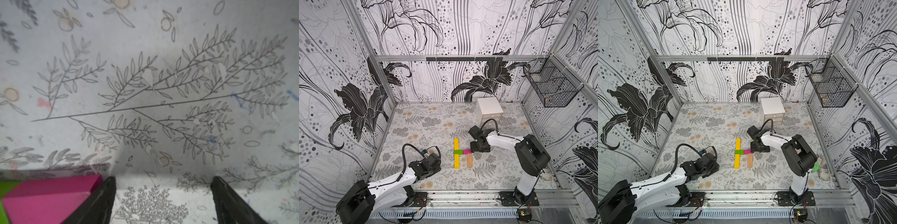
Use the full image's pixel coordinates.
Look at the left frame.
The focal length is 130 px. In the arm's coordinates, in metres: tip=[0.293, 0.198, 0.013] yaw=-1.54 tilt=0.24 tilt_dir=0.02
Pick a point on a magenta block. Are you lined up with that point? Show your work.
Magenta block: at (50, 193)
Going straight down, the gripper lands at: (164, 181)
Offset right in the image ≈ -0.076 m
Offset up in the image ≈ 0.002 m
Image right, in the arm's axes = (cos(yaw), sin(yaw)) = (cos(-1.54), sin(-1.54)) = (0.031, -1.000)
Image up, in the arm's axes = (-sin(yaw), cos(yaw)) = (1.000, 0.031)
Move = offset right × image right + offset up × image up = -0.076 × (0.031, -1.000) + 0.002 × (1.000, 0.031) = (0.000, 0.076) m
Target = tip + move = (0.293, 0.198) + (0.000, 0.076) = (0.293, 0.274) m
Distance to move = √(0.000² + 0.076²) = 0.076 m
Lined up (within 0.02 m)? 0.076 ≥ 0.02, so no
